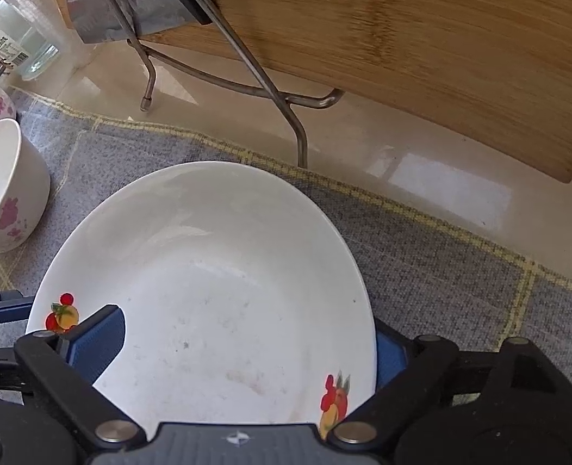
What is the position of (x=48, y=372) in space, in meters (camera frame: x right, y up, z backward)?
(-0.046, -0.029, -0.067)

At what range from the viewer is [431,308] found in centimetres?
15.1

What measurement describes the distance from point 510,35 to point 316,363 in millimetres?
128

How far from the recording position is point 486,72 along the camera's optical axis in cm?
9.8

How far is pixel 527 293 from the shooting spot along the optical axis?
0.138 m

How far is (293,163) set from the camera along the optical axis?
19.9 centimetres

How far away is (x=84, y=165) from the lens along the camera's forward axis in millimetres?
257

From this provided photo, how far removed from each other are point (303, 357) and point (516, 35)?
0.132 meters

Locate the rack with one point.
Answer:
(197, 27)

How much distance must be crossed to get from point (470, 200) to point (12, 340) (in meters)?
0.289

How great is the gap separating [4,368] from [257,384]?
0.104 meters

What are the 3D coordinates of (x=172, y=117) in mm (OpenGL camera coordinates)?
(-72, 74, -245)

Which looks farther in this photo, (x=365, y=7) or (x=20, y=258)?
(x=20, y=258)

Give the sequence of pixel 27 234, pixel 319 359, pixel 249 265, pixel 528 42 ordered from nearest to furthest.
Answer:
1. pixel 528 42
2. pixel 319 359
3. pixel 249 265
4. pixel 27 234

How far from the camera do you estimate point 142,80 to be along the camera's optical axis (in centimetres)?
27.8

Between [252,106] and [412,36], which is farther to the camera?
[252,106]

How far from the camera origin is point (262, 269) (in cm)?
17.2

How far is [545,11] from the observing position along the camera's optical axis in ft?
0.241
